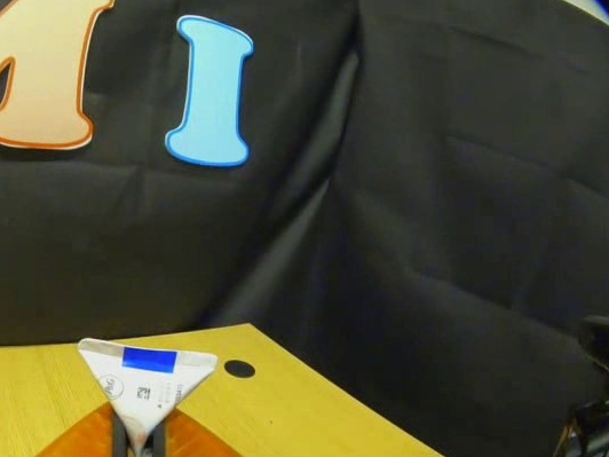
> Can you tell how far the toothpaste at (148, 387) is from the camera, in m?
About 0.114 m.
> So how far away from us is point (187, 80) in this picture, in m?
About 0.527 m.
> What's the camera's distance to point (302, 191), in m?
About 0.774 m.
